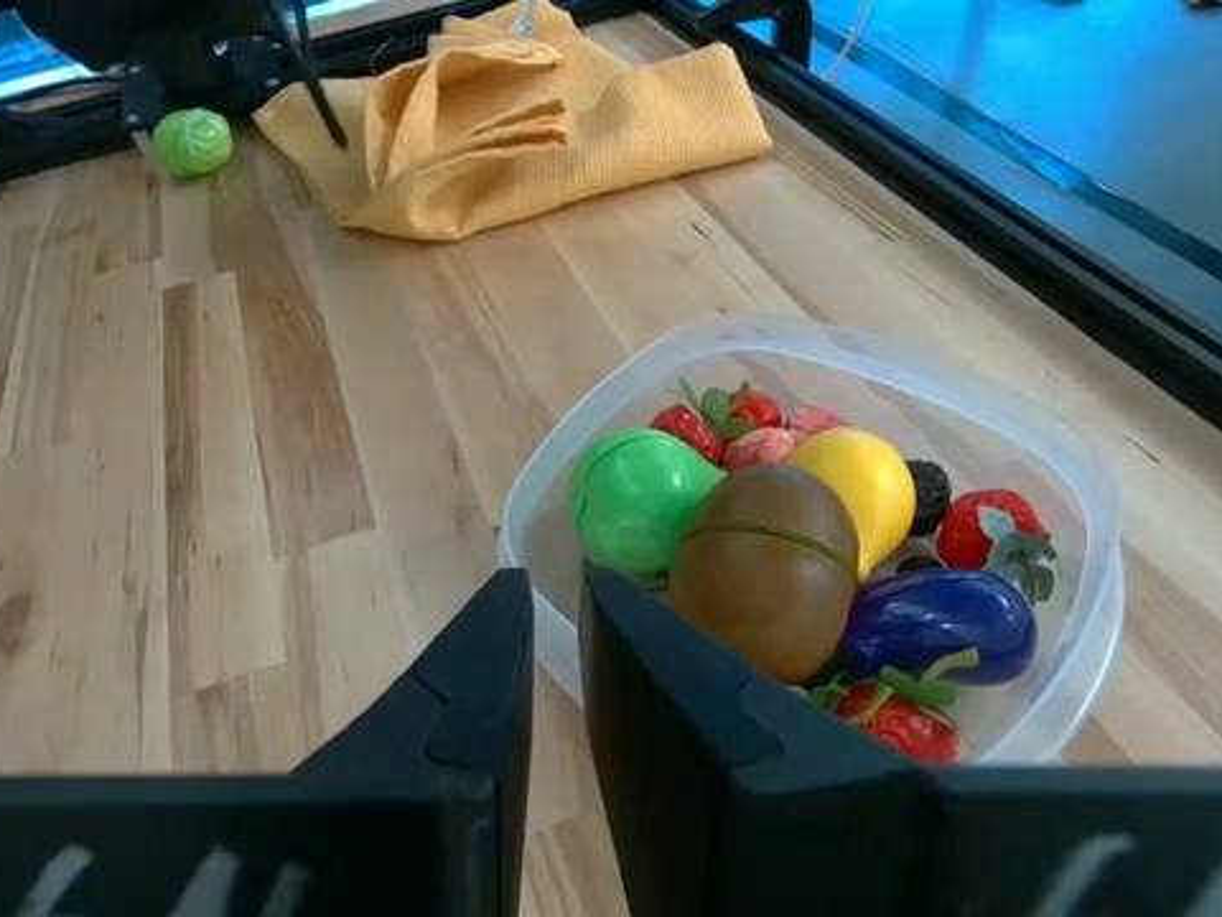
<question>If a robot told to pick up whichever of the brown toy fruit at [762, 576] or the green ball at [192, 131] is on the right grabbed the wrong one, which did it grab?</question>
<answer>the green ball</answer>
<question>With x increasing rightward in the image, would sorting the list [the brown toy fruit at [762, 576], the green ball at [192, 131]] by ascending x leave it unchanged?</question>
<answer>no</answer>
<question>To look directly at the purple eggplant at [933, 612], should a person facing the camera head-on turn right or left?</question>
<answer>left</answer>
<question>Viewing this photo on a small screen that starts at the top and scrolls down, which of the purple eggplant at [933, 612] or the green ball at [192, 131] comes into view first?</question>
<answer>the green ball</answer>
